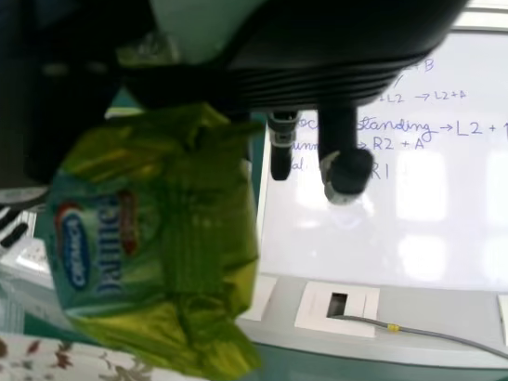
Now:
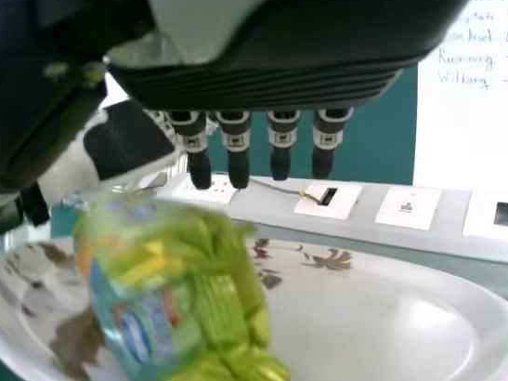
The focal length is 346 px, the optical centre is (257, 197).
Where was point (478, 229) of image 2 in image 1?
[310, 321]
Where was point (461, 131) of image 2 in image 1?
[300, 218]
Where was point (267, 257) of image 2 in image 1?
[67, 366]
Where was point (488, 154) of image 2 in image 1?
[327, 243]
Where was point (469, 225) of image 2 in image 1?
[301, 317]
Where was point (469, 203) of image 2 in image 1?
[303, 294]
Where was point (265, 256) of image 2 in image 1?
[66, 363]
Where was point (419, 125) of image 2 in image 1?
[259, 211]
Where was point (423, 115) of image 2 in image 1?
[265, 200]
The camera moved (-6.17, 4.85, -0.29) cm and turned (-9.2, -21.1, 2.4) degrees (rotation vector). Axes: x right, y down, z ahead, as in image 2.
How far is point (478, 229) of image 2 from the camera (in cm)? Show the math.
In image 1: (310, 321)
Lens distortion: too large to triangulate
Depth ≈ 41.6 cm
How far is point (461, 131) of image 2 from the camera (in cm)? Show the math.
In image 1: (300, 218)
Lens distortion: too large to triangulate
Depth ≈ 50.8 cm
